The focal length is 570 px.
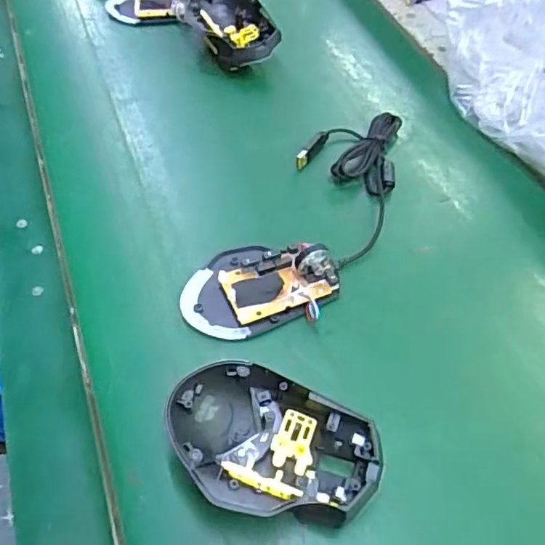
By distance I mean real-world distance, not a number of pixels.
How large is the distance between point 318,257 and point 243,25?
0.311m

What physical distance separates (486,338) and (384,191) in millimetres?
148

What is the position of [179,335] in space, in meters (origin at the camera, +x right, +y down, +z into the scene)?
(-0.063, 0.043, 0.389)

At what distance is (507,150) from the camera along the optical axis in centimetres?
51.0

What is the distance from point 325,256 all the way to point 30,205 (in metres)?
0.238

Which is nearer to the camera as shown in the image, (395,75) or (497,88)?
(497,88)

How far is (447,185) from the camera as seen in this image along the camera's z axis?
0.492 meters

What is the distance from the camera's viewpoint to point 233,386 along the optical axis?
34.1 centimetres

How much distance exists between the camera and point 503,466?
0.339 m

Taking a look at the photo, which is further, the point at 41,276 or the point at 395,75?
the point at 395,75

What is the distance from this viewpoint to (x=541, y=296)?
419 millimetres

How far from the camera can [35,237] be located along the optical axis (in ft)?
1.424

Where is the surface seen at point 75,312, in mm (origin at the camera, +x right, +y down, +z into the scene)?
(-139, 28, 400)

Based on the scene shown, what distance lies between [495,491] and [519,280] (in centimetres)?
16.5

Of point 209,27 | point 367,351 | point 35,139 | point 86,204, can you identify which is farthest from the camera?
point 209,27

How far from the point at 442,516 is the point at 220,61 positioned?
17.42 inches

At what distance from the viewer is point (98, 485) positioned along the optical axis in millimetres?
326

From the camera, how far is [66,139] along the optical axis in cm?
50.5

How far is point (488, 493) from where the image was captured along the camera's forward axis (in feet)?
1.087

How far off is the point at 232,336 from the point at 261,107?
0.254 m

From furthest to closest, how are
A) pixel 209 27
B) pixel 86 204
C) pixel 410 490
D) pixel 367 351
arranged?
1. pixel 209 27
2. pixel 86 204
3. pixel 367 351
4. pixel 410 490

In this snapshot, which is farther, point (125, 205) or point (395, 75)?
point (395, 75)

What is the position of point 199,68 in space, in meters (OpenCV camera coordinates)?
(-0.074, -0.205, 0.574)
